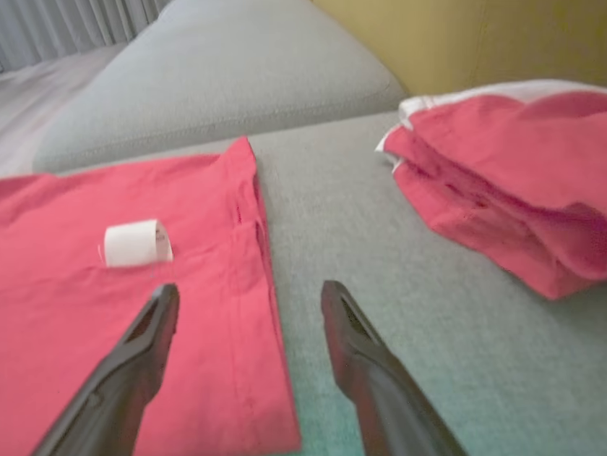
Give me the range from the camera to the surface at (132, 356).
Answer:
roughly 7.3cm
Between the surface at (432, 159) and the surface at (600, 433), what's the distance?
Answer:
roughly 14.1cm
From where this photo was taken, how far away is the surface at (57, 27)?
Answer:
roughly 289.6cm
